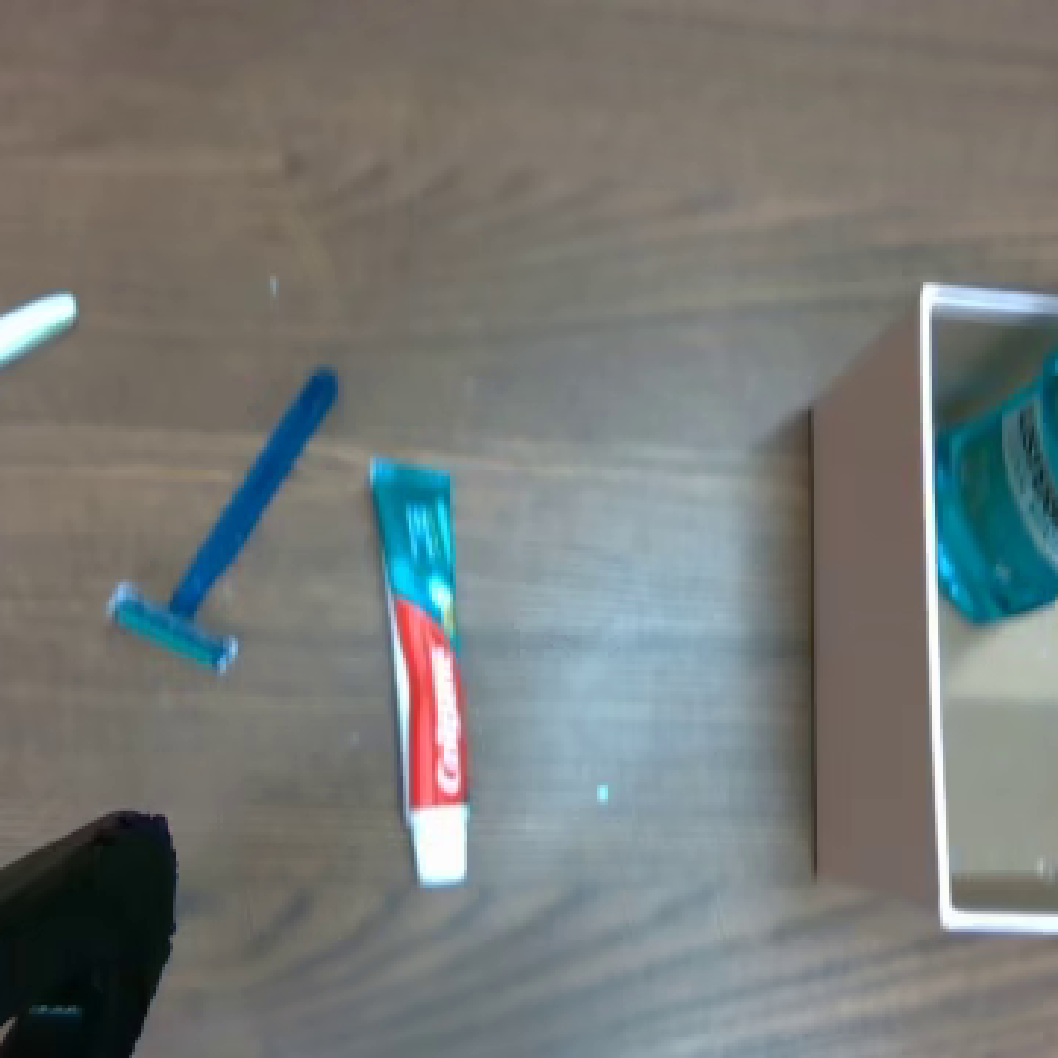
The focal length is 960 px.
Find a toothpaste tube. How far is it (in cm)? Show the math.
Position in the image: (407, 486)
Edges: (409, 469), (440, 882)
Span in the image = sqrt((440 - 409)^2 + (882 - 469)^2) = 414 px
Real span: about 14.4 cm
Depth = focal length * real span / span in the image = 960 * 14.4 / 414 = 33.4 cm
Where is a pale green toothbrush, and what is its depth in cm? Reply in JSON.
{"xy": [42, 318], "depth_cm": 35.2}
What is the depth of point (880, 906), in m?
0.350
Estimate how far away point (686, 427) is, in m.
0.382
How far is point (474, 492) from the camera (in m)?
0.363
